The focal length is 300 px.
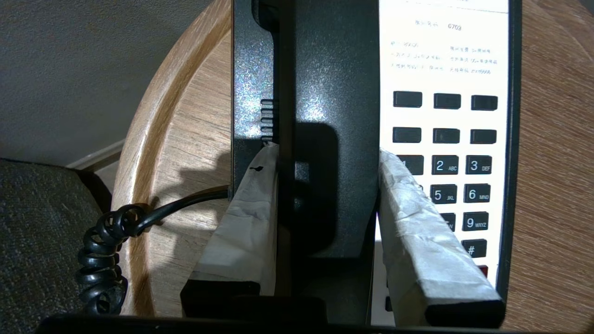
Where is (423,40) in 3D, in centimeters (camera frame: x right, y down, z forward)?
(6.3, -6.7, 15.5)

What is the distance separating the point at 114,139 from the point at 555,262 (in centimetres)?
72.3

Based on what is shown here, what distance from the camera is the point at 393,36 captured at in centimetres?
15.2

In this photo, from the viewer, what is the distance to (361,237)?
123mm

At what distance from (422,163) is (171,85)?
0.150 meters

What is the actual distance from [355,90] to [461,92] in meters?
0.076

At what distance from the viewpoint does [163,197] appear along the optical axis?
17.6cm

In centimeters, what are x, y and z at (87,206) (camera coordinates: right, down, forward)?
(-41.1, 7.1, 57.2)

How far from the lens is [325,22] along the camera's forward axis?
0.118 metres

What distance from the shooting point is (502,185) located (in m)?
0.168

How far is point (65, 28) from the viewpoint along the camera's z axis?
284 mm

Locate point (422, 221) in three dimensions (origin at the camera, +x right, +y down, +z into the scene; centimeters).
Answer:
(3.9, 1.7, 9.7)

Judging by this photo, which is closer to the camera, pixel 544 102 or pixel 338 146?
pixel 338 146

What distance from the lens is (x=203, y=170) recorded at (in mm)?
182

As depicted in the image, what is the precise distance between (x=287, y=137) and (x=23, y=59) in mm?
330

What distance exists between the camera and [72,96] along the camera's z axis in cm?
39.5

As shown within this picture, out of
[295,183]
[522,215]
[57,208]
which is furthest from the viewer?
[57,208]

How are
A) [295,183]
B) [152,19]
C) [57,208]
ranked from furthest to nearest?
[57,208] → [152,19] → [295,183]

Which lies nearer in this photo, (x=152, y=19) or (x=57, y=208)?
(x=152, y=19)

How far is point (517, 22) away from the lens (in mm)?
161

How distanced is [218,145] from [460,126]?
13.7cm

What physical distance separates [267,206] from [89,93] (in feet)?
1.435

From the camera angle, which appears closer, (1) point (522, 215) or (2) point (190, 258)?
(2) point (190, 258)
